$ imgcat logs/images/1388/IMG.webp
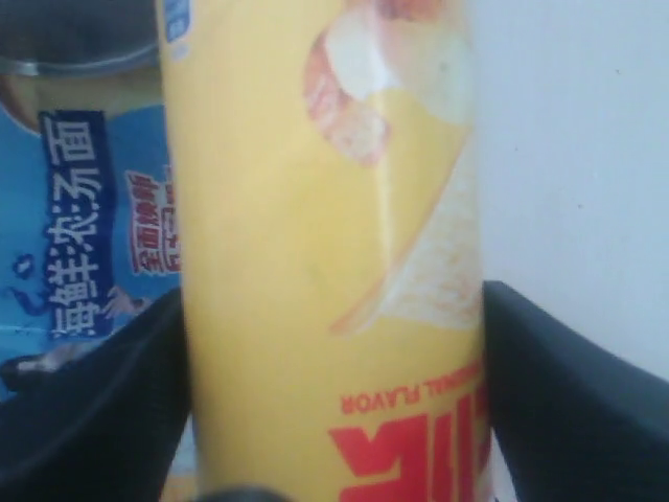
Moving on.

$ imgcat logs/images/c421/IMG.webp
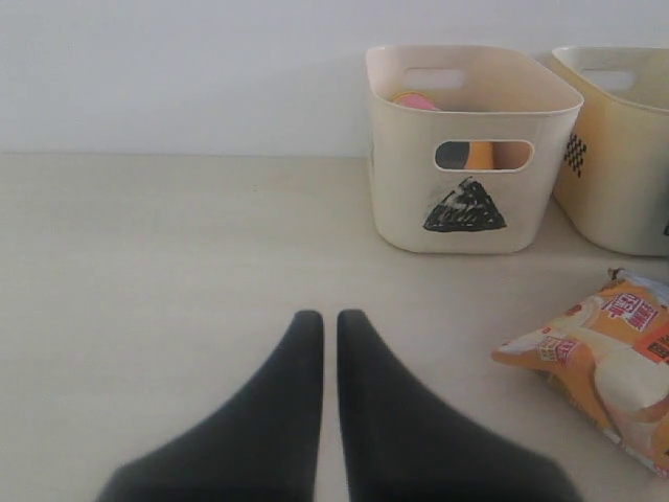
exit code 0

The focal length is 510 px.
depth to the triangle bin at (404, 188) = 45.3 centimetres
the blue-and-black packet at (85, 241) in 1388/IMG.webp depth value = 17.9 centimetres
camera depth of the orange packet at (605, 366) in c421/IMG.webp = 30.7 centimetres
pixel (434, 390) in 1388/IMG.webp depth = 9.2 centimetres
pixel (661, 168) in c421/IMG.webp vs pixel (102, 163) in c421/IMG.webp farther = pixel (102, 163) in c421/IMG.webp
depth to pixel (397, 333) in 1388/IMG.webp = 8.9 centimetres
